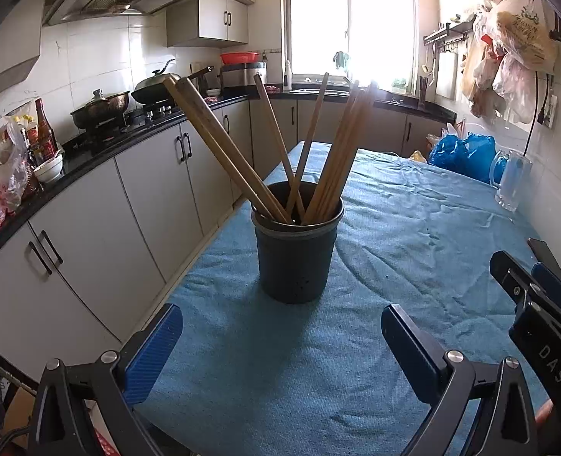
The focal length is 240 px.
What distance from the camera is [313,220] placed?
0.218 m

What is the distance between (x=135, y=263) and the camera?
2.802 ft

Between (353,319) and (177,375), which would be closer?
(177,375)

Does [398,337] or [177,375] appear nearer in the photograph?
[398,337]

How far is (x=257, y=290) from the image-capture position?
24.6 centimetres

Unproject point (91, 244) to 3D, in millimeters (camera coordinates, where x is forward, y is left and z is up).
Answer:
(620, 656, -49)

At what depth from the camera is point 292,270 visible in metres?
0.204

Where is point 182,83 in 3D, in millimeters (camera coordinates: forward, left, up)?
(97, 50, 75)

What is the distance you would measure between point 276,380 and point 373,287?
150 mm

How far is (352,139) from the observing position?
0.201 metres

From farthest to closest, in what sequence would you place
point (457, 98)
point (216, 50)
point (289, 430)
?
point (216, 50) → point (457, 98) → point (289, 430)

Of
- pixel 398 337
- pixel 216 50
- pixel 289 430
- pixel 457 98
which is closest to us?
pixel 398 337

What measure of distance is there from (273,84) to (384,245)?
204.4cm

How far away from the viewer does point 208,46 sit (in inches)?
58.78

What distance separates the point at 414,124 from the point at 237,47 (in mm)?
1688

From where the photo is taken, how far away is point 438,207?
391mm

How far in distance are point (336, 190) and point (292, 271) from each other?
8.3 cm

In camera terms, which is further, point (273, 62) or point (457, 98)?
point (273, 62)

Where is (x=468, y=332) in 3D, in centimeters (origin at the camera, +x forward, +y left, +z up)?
(18.4, -21.5, -11.6)

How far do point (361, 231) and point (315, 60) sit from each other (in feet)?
6.786

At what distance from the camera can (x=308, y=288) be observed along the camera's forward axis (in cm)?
22.2

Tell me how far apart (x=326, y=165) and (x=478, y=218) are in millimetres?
403

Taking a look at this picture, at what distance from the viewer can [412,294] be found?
0.237 meters
